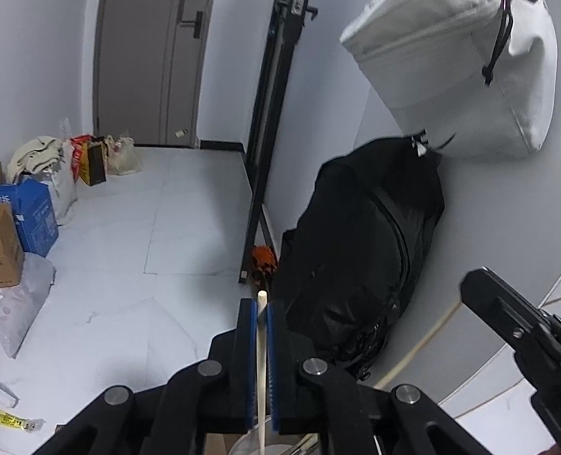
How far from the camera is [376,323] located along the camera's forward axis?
399 mm

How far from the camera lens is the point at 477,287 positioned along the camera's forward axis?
0.383 feet

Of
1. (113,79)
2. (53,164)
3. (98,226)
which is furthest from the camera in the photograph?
(113,79)

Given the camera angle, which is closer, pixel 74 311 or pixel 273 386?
pixel 273 386

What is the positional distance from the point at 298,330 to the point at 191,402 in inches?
17.94

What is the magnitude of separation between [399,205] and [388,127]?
0.813 feet

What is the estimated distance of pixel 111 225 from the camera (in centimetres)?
127.1

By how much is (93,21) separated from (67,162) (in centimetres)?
127.1

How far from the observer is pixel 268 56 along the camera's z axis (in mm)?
1779

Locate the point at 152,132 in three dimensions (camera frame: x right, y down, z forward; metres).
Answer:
(-1.015, -0.775, 2.143)

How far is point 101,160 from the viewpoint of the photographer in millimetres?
1512

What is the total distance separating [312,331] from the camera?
459mm

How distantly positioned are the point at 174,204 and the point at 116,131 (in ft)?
3.689

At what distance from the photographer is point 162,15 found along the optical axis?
63.82 inches

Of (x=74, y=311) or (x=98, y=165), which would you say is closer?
(x=74, y=311)

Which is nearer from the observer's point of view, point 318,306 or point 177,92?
point 318,306

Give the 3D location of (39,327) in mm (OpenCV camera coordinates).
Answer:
(-815, 339, 726)

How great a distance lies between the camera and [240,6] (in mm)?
1702

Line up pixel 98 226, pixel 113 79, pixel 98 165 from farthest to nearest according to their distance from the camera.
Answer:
pixel 113 79 → pixel 98 165 → pixel 98 226

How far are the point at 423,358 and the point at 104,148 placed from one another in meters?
1.836

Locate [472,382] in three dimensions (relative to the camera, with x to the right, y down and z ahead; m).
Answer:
(0.291, 0.225, 0.330)

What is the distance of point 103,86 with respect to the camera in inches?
71.47

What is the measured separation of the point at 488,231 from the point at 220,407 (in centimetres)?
38.0
